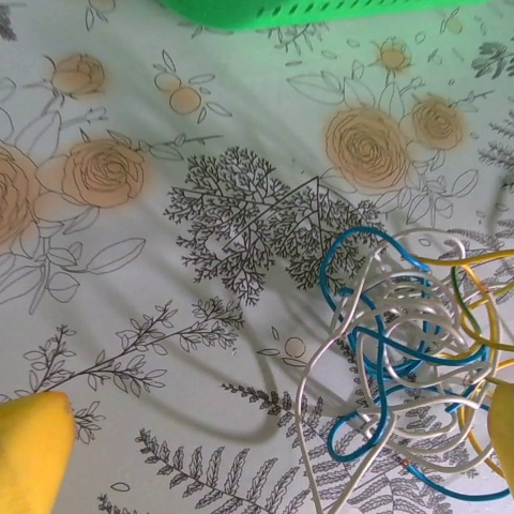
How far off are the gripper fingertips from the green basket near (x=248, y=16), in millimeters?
approximately 142 mm
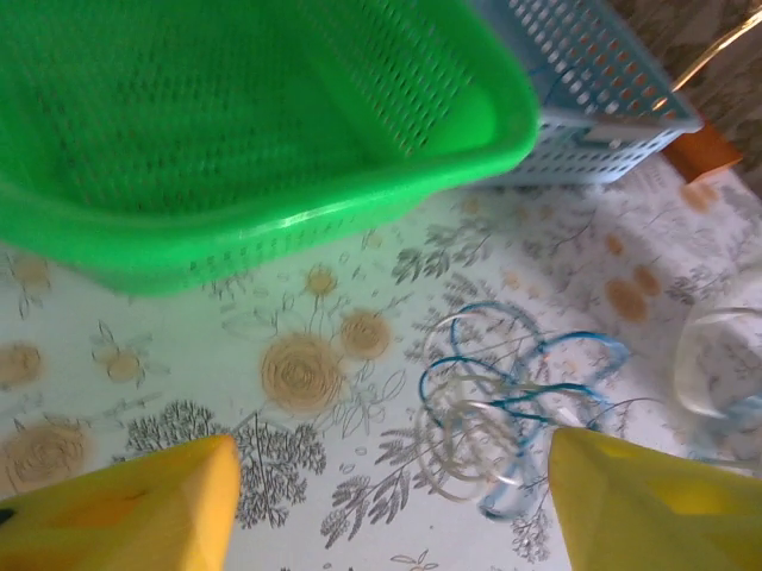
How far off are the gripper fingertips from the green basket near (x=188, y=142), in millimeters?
approximately 237 mm
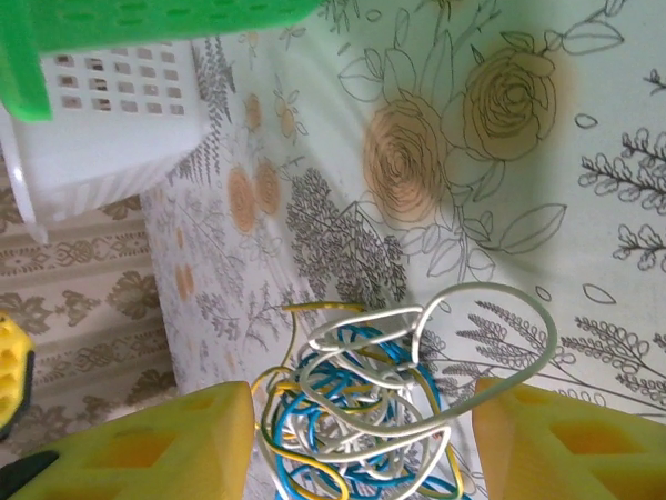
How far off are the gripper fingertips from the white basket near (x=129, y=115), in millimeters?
approximately 217 mm
